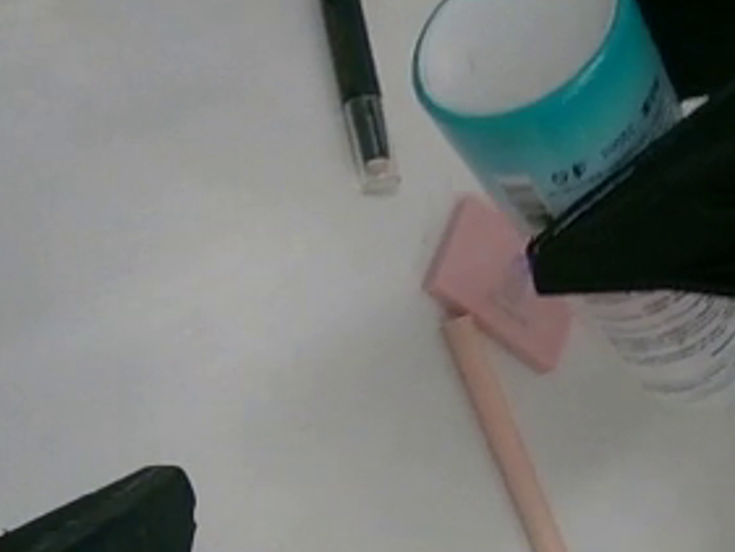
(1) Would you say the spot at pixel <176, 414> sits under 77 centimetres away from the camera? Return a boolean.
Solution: True
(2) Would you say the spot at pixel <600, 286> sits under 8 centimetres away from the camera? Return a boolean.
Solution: False
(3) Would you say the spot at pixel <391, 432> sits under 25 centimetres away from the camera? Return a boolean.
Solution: False
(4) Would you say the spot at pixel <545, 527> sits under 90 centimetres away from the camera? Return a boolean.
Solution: True
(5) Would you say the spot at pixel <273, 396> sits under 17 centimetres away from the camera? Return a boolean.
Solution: False
